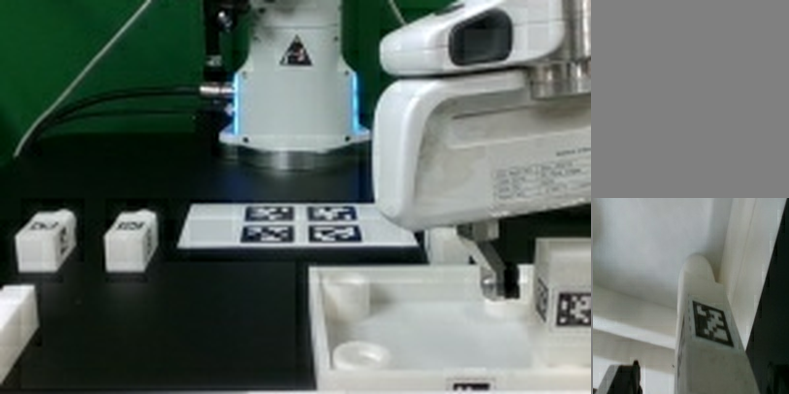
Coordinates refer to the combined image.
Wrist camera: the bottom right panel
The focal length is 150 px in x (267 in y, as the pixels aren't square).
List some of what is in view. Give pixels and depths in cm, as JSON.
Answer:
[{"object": "tray wall", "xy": [748, 245], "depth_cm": 10.7}]

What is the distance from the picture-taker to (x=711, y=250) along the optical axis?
0.133 m

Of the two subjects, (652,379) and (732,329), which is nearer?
(732,329)

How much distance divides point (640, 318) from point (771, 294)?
12.6 cm

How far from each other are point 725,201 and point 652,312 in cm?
8.2

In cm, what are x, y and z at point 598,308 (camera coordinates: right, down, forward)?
(-7.6, 0.6, 12.7)

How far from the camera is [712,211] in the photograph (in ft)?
0.408

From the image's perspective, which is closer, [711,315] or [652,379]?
[711,315]

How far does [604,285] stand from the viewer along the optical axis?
0.443ft

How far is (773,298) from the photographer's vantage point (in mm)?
153

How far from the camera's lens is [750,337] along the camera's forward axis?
0.164 meters

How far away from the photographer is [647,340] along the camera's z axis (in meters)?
0.130

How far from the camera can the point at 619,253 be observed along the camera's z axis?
0.423 ft

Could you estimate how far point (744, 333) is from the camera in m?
0.127

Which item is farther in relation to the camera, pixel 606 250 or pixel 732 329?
pixel 606 250

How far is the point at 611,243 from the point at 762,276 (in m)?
0.119

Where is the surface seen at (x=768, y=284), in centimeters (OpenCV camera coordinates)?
(7.5, -0.6, 14.9)

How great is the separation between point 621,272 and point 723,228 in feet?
0.293
